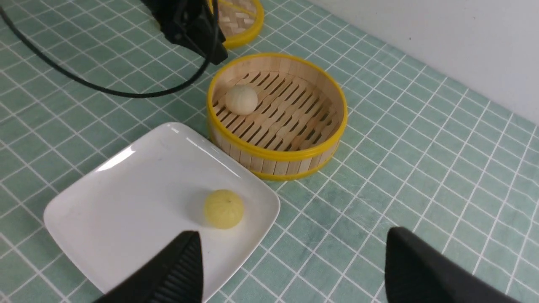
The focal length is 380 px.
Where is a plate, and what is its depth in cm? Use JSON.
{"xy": [115, 218], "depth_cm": 50.8}
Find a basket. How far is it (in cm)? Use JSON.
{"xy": [279, 140], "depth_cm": 60.2}
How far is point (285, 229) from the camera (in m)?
0.540
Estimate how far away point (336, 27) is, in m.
0.863
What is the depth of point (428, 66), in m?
0.824
